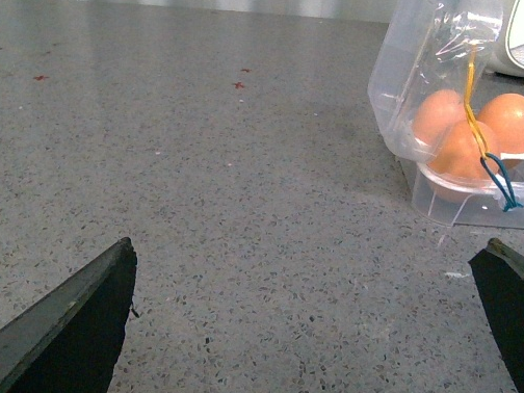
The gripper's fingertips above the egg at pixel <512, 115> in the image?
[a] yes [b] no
b
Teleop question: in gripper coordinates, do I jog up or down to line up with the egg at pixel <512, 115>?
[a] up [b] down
b
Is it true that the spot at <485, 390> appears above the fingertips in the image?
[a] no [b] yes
a
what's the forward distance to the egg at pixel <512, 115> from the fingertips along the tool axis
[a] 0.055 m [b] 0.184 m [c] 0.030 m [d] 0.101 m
b
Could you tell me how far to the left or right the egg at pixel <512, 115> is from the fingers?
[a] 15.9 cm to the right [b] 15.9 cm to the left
a
